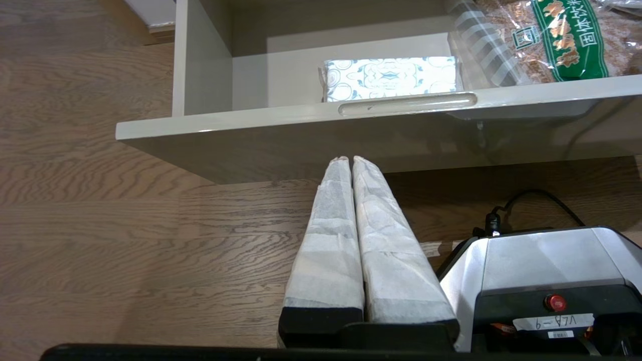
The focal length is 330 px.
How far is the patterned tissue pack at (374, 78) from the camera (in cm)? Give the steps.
True size ~ 19.4 cm
Edge pixels: (325, 80), (456, 76)
Apparent size = sqrt((456 - 325)**2 + (80 - 76)**2) = 131 px
Distance = focal length * true size / apparent size = 330 * 19.4 / 131 = 48.9 cm
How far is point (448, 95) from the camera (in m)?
0.296
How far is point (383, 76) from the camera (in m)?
0.492
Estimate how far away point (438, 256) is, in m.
0.840
